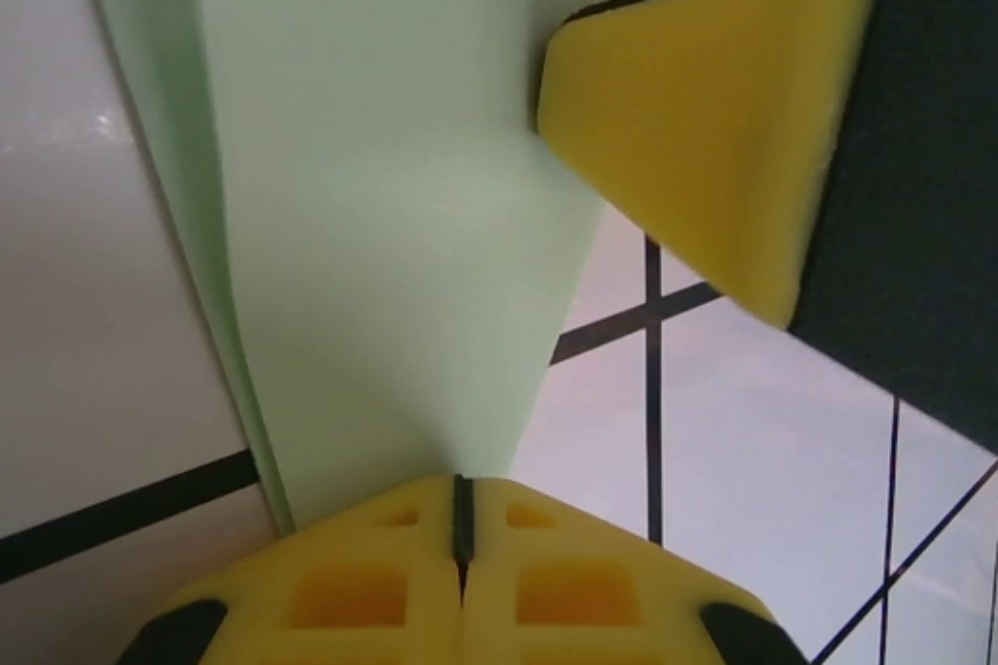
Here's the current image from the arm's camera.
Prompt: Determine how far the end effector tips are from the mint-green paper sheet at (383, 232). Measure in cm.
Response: 3.7 cm.

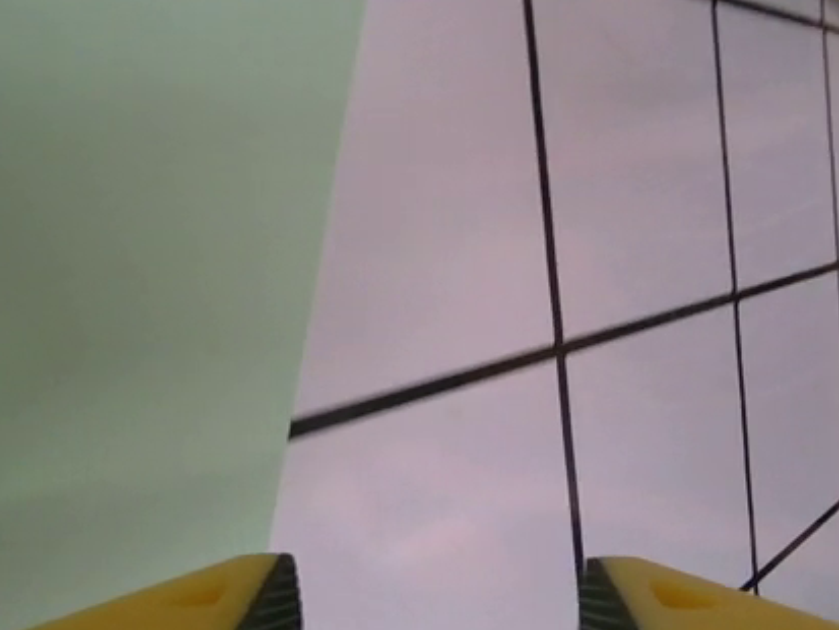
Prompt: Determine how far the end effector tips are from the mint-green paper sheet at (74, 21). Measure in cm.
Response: 9.7 cm.

